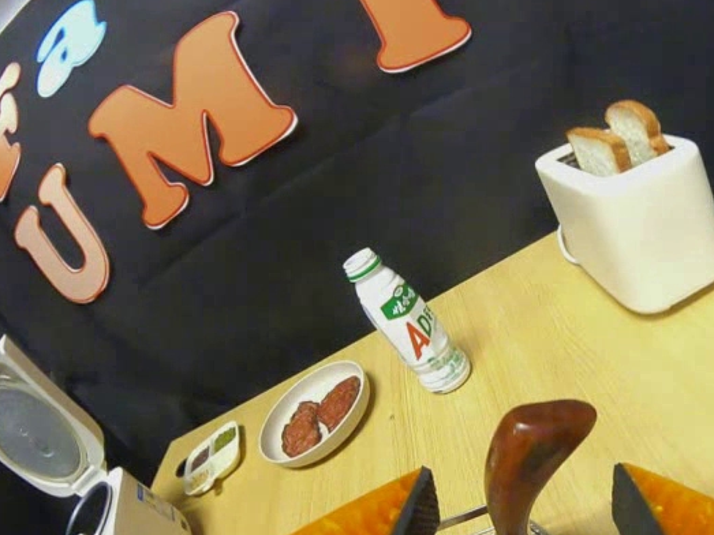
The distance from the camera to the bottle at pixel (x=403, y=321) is 44.2 cm.
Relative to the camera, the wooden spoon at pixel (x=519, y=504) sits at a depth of 11.3 cm.
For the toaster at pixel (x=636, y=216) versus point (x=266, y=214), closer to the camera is the toaster at pixel (x=636, y=216).
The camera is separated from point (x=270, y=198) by 75.3 cm.
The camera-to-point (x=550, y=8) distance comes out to 55.8 cm.
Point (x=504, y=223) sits 73.0 cm from the camera.
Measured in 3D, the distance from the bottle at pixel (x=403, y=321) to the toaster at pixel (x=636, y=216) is 25.3 cm.
